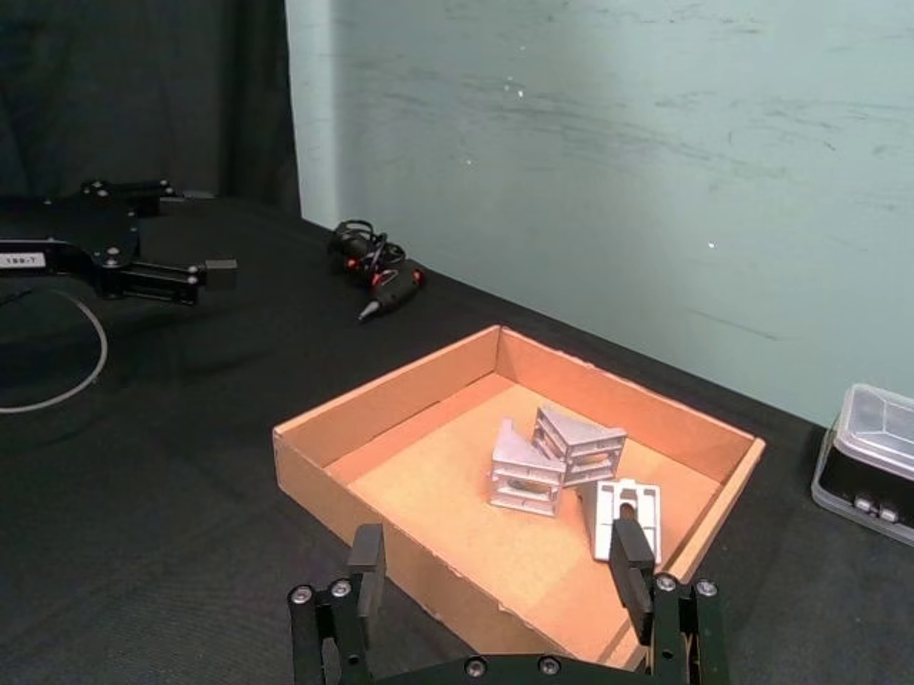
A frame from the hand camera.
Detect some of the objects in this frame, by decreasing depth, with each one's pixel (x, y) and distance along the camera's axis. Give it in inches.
orange cardboard box: [407, 450], 13.8 in
white plastic bracket: [589, 451], 12.7 in
clear plastic container: [864, 474], 12.6 in
white plastic bracket: [523, 477], 11.7 in
white plastic bracket: [603, 503], 11.5 in

